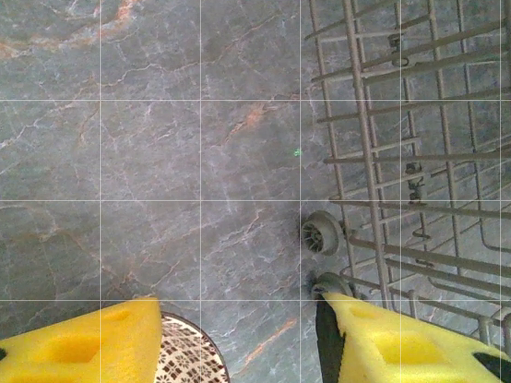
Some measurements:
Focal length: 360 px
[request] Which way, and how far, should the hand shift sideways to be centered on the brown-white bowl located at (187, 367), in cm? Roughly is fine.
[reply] left: 3
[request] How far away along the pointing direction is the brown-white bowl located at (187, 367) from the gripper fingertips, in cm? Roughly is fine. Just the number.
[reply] 7
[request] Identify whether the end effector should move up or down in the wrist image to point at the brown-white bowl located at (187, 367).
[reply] down
